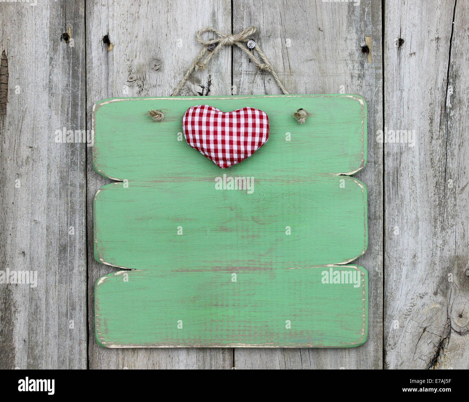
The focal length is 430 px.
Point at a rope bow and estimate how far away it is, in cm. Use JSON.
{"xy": [227, 42], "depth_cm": 43.7}
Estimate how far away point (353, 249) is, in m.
0.428
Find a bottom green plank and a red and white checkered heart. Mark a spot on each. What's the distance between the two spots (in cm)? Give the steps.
Bottom green plank: pixel (234, 308), depth: about 43.4 cm
Red and white checkered heart: pixel (225, 133), depth: about 41.0 cm
Offset across the image: about 17.3 cm
Depth offset = 43.4 - 41.0 = 2.4 cm
Distance = sqrt(offset across the image^2 + depth offset^2) = sqrt(17.3^2 + 2.4^2) = 17.5 cm
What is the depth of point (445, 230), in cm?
44.7
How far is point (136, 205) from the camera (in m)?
0.434
